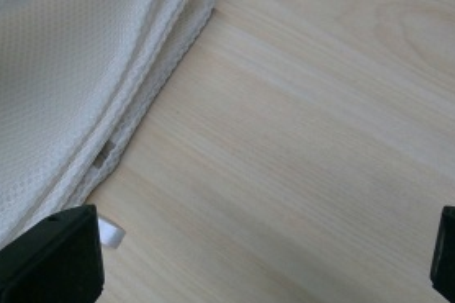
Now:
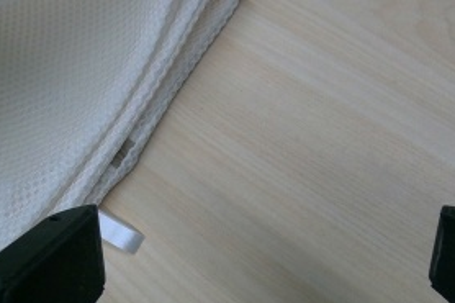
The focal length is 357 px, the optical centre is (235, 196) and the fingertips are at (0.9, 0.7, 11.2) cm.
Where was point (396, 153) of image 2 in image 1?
[358, 146]
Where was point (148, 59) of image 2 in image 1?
[125, 67]
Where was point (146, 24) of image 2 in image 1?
[123, 35]
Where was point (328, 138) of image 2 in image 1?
[294, 134]
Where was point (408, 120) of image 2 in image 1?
[368, 115]
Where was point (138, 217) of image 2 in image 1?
[119, 213]
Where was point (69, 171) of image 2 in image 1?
[53, 171]
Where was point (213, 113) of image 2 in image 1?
[189, 116]
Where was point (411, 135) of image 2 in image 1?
[371, 129]
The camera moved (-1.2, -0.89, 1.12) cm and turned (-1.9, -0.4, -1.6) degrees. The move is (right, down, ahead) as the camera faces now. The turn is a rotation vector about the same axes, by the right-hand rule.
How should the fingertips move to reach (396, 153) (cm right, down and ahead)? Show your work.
Match in image 1: (358, 146)
Lens distortion: small
Corrected for the turn = (358, 146) rotated by (1.9, 0.4, 1.6) degrees = (363, 137)
Disparity in x = 363 − 396 = -33 px
Pixels from centre = 363 − 235 = 128 px
Depth = (focal length × move right − pixels from centre × move ahead) ÷ disparity = (357 × (-1.2) − 128 × 1.12) ÷ (-33) = (-428.4 − 143.36) ÷ (-33) = -571.76 ÷ (-33) = 17.3 cm
Right of the camera = (x − centre x) × depth ÷ focal length = (396 − 235) × 17.3 ÷ 357 = 7.8 cm
Down from the camera = (y − centre y) × depth ÷ focal length = (153 − 196) × 17.3 ÷ 357 = -2.1 cm
Offset = (right, down, depth) − fingertips = (7.8, -2.1, 17.3) − (0.9, 0.7, 11.2) = (6.9, -2.8, 6.1) cm
Would closing now pinch that exact spot? no
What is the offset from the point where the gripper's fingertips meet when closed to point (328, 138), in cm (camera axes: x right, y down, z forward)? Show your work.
Match in image 1: (294, 134)
Lens distortion: small
Corrected for the turn = (294, 134) rotated by (1.9, 0.4, 1.6) degrees = (299, 123)
Disparity in x = 299 − 328 = -29 px
Pixels from centre = 299 − 235 = 64 px
Depth = (focal length × move right − pixels from centre × move ahead) ÷ disparity = (357 × (-1.2) − 64 × 1.12) ÷ (-29) = (-428.4 − 71.68) ÷ (-29) = -500.08 ÷ (-29) = 17.2 cm
Right of the camera = (x − centre x) × depth ÷ focal length = (328 − 235) × 17.2 ÷ 357 = 4.5 cm
Down from the camera = (y − centre y) × depth ÷ focal length = (138 − 196) × 17.2 ÷ 357 = -2.8 cm
Offset = (right, down, depth) − fingertips = (4.5, -2.8, 17.2) − (0.9, 0.7, 11.2) = (3.6, -3.5, 6.0) cm
Would closing now pinch that exact spot? no
